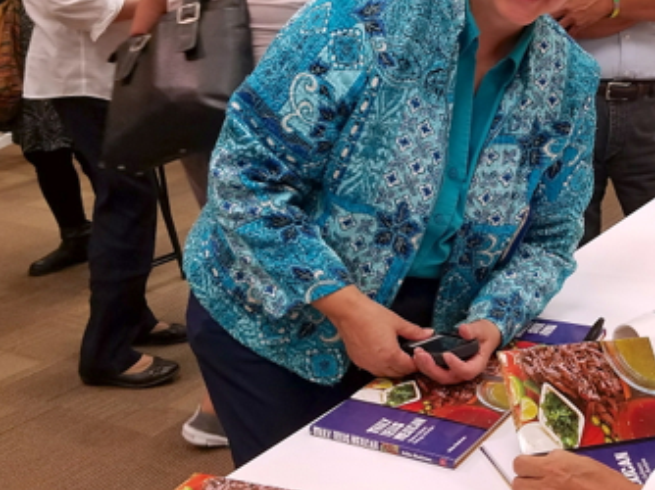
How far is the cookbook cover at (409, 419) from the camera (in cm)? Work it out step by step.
Opposite edges: (312, 434), (508, 399)
True size ≈ 25.2 cm
Apparent size = √((508 - 312)² + (434 - 399)²) = 199 px
Focal length ≈ 1020 px
Distance = focal length · true size / apparent size = 1020 · 25.2 / 199 = 129.2 cm
